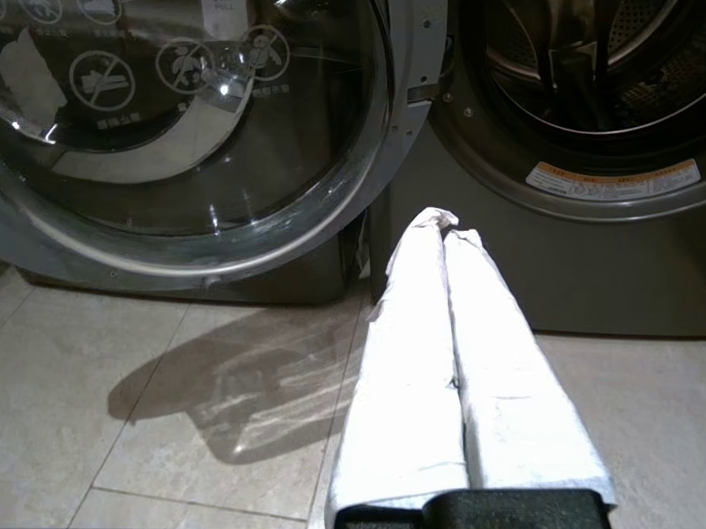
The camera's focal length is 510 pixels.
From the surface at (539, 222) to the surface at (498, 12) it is 56.5 centimetres.
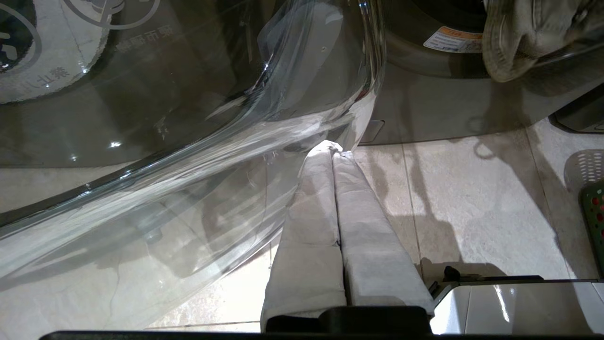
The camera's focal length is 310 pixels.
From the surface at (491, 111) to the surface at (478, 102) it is 7.4 centimetres.
